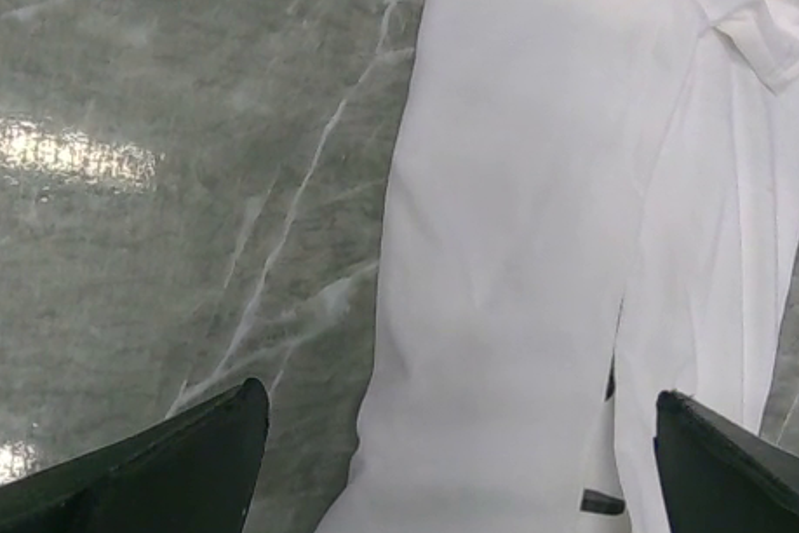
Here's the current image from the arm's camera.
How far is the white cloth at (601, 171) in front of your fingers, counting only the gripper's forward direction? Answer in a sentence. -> For the fingertips to be even with the white cloth at (601, 171), the arm must advance 16.6cm.
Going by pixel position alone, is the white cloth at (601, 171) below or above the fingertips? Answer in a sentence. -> The white cloth at (601, 171) appears above the fingertips in the image.
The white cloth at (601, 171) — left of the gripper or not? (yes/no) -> No.
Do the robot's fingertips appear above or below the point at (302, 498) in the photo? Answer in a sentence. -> In the photo, the robot's fingertips are above the point at (302, 498).
